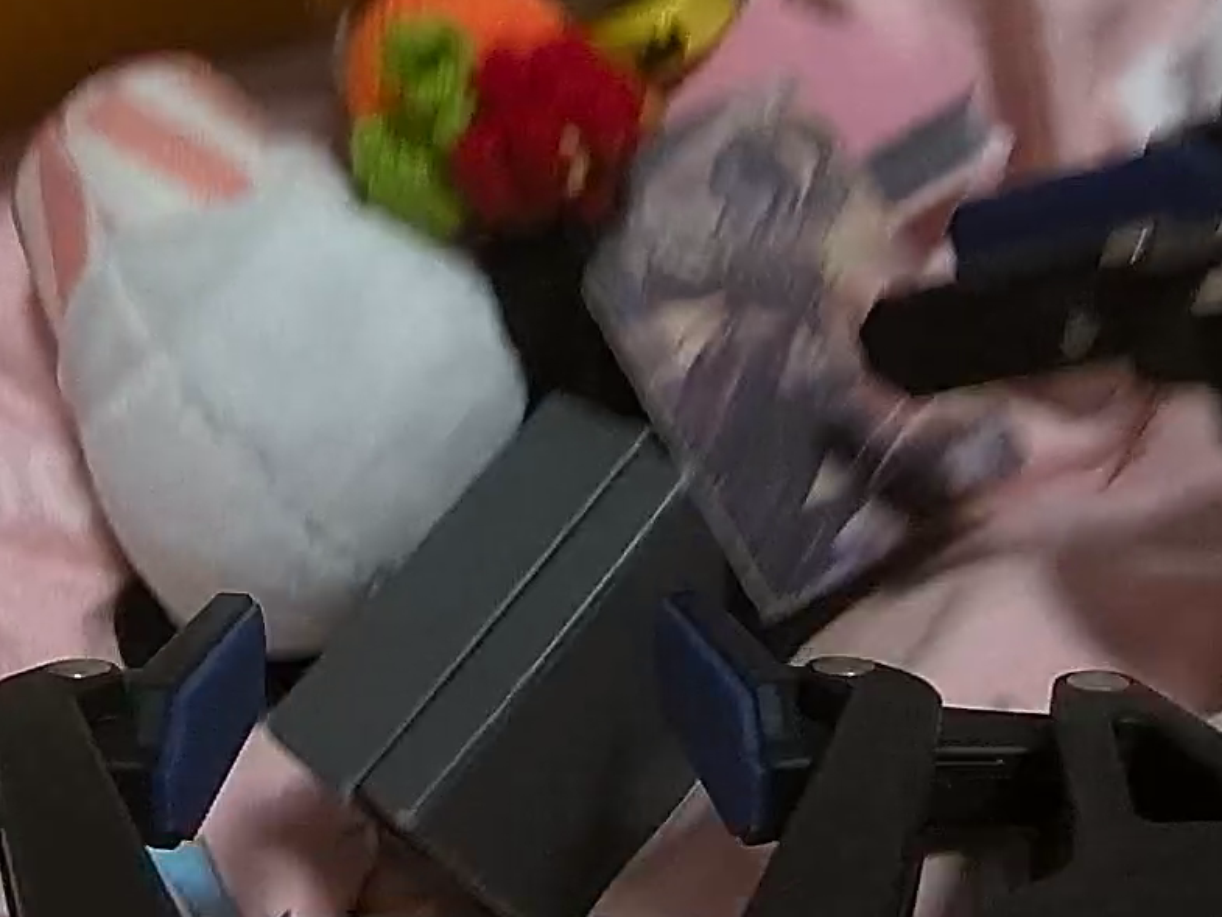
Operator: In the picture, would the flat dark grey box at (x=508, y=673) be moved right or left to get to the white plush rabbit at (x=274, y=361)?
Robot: left
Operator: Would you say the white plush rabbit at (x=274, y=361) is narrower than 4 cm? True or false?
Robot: false
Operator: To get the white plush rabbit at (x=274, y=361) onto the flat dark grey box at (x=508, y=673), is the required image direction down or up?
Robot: down
